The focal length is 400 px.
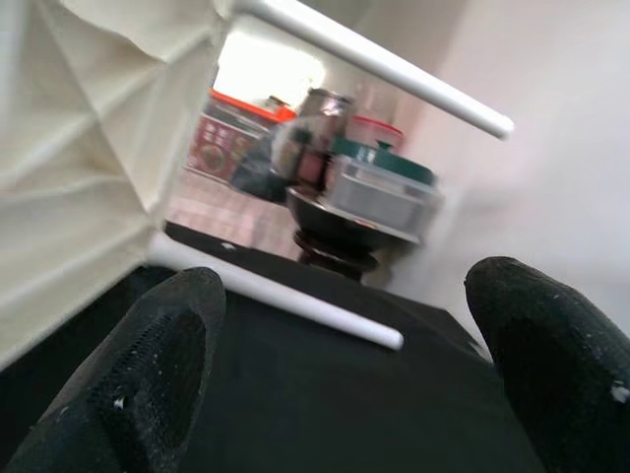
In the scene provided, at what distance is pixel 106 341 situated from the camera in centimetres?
6.7

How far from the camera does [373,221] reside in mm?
1035

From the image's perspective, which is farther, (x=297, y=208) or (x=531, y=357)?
(x=297, y=208)

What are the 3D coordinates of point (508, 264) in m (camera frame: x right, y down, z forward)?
(0.044, 0.007, 0.090)

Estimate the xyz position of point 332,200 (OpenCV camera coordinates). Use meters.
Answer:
(0.045, -0.083, 1.045)

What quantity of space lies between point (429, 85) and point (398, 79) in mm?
40

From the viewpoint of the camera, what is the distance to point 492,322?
8.8 centimetres

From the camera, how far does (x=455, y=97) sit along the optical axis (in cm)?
50.6

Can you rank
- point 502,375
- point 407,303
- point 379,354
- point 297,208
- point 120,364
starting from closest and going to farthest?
point 120,364 → point 502,375 → point 379,354 → point 407,303 → point 297,208

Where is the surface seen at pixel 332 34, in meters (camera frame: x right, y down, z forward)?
(0.020, -0.227, 0.459)

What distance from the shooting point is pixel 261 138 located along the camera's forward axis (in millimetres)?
1306

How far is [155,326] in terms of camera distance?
6.8 cm

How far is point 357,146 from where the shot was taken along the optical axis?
1050mm

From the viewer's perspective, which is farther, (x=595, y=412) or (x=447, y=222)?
(x=447, y=222)

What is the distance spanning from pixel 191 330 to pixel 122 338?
1.4cm

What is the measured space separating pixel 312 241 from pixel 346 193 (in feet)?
0.54

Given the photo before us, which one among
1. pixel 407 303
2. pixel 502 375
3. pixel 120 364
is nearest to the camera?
pixel 120 364

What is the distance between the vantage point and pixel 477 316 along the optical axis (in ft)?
0.31

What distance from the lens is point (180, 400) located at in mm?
73

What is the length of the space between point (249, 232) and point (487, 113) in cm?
96.3

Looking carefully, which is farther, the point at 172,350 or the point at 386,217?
the point at 386,217

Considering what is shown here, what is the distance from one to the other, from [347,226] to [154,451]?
3.162 feet
